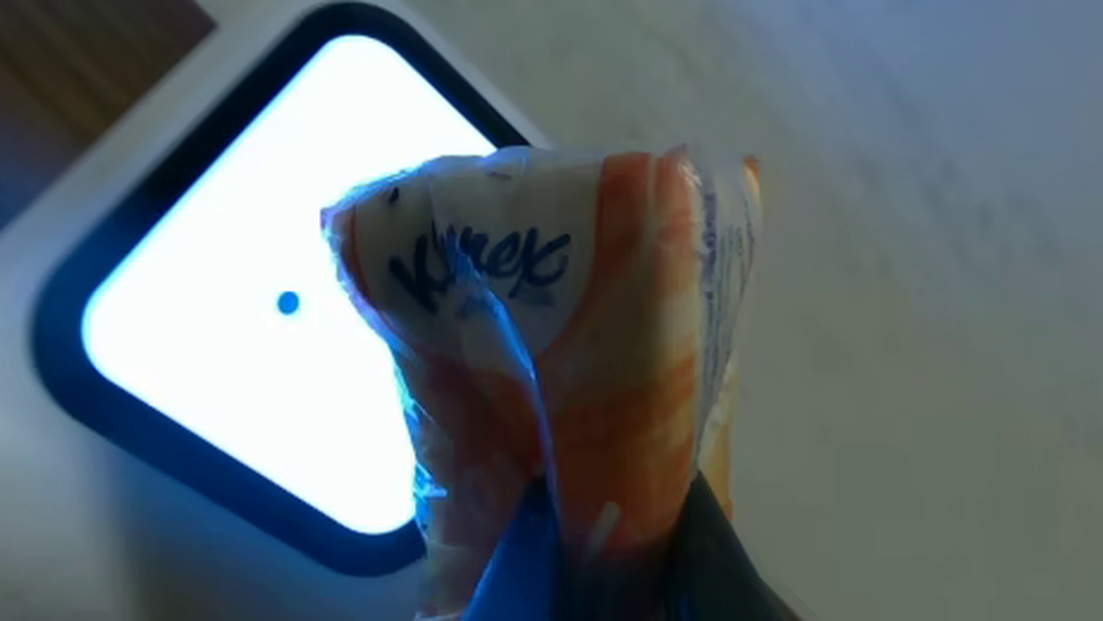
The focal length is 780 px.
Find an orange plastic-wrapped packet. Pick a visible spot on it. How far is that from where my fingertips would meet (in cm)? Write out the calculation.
Where the fingertips would meet: at (597, 543), depth ≈ 9.5 cm
Orange plastic-wrapped packet: at (545, 266), depth ≈ 7.7 cm
Ahead = object depth - fingertip depth = 7.7 - 9.5 = -1.8 cm
Right of the fingertips ≈ -0.5 cm
Down from the fingertips ≈ -3.4 cm
Total distance = √(ahead² + right² + down²) = √((-1.8)² + (-0.5)² + (-3.4)²) = 3.9 cm
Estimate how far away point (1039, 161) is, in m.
0.183
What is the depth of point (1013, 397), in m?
0.225
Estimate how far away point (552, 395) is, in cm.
8.1
